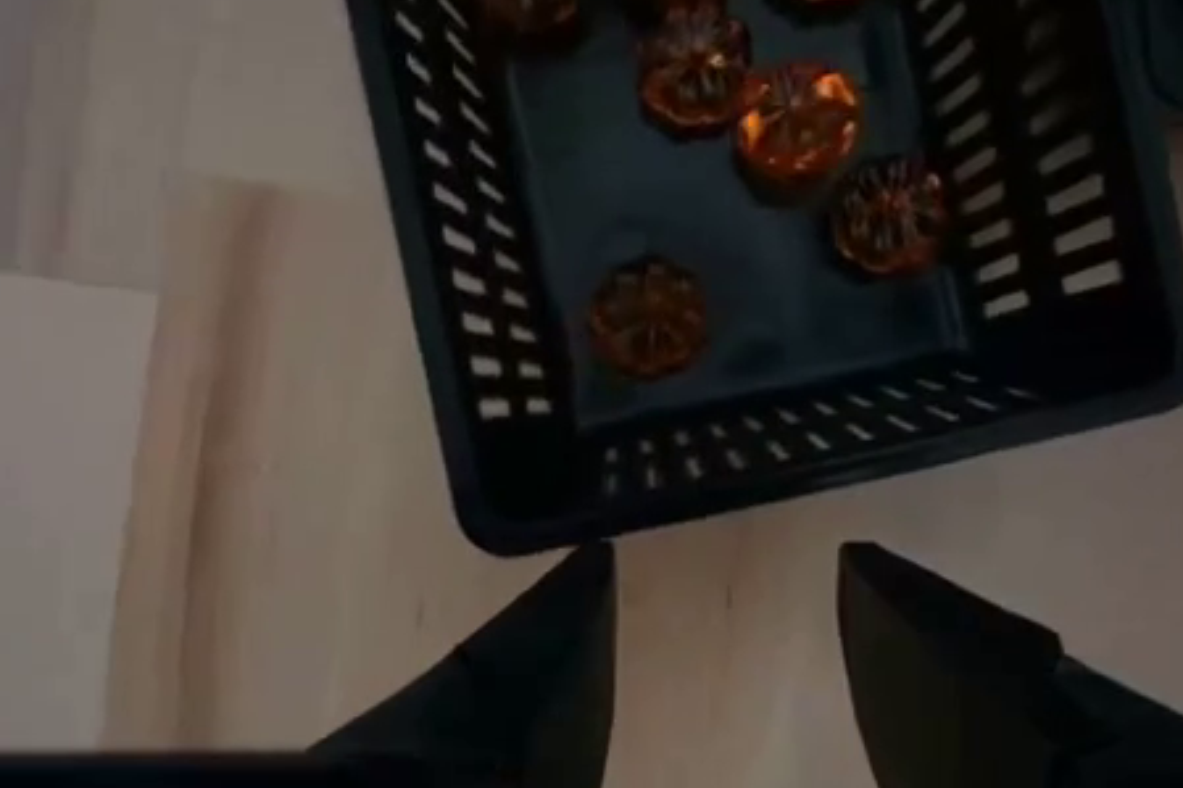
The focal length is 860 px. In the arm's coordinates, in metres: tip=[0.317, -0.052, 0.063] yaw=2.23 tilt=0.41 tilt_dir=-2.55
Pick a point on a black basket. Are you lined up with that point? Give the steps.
Black basket: at (860, 380)
Spot straight below the gripper: (711, 552)
Error right in the image: about 0.031 m
Error up in the image: about 0.035 m
Image right, in the arm's axes = (cos(yaw), sin(yaw)) = (cos(2.23), sin(2.23)) = (-0.612, 0.790)
Image up, in the arm's axes = (-sin(yaw), cos(yaw)) = (-0.790, -0.612)
Move = error right * image right + error up * image up = 0.031 * (-0.612, 0.790) + 0.035 * (-0.790, -0.612) = (-0.047, 0.003) m
Goal = tip + move = (0.317, -0.052) + (-0.047, 0.003) = (0.270, -0.049) m
Distance to move = sqrt((-0.047)^2 + 0.003^2) = 0.047 m
Lined up (within 0.02 m)? 0.047 >= 0.02, so no
